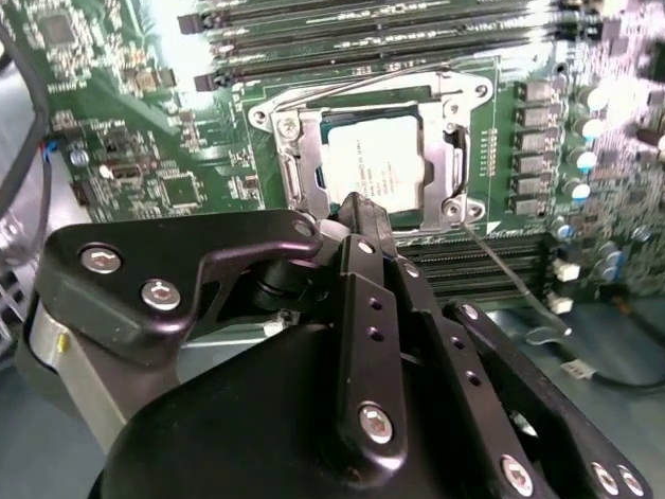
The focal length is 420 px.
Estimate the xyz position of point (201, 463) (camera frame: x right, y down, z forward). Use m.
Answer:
(-0.017, 0.028, 0.056)

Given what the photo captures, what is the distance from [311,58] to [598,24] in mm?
105

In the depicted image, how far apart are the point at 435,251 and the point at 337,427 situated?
16.1cm

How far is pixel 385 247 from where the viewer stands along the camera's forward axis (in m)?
0.137

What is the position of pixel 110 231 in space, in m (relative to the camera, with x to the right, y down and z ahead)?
(-0.043, -0.003, 0.080)

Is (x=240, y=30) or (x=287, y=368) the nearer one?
(x=287, y=368)

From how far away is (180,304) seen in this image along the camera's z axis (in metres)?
0.074

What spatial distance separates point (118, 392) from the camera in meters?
0.067

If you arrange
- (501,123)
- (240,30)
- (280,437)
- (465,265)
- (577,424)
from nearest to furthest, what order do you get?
(280,437) < (577,424) < (240,30) < (501,123) < (465,265)

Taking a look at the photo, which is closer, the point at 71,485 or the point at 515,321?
the point at 71,485

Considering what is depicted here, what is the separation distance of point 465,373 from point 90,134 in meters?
0.189

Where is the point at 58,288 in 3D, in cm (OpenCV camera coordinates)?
(-4.6, 0.7, 6.9)

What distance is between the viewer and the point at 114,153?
0.621ft

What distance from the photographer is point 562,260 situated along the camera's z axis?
199mm

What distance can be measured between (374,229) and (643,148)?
0.137 meters

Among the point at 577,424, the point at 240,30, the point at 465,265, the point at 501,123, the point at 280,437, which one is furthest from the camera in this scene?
the point at 465,265

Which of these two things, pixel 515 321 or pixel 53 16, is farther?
pixel 515 321

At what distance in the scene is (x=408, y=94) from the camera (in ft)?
0.576

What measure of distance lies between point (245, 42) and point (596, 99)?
0.144 m

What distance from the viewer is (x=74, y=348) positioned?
71 millimetres

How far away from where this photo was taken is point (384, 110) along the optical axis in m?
0.177

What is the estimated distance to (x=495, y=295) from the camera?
228 millimetres

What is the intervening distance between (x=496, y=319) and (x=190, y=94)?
194 millimetres
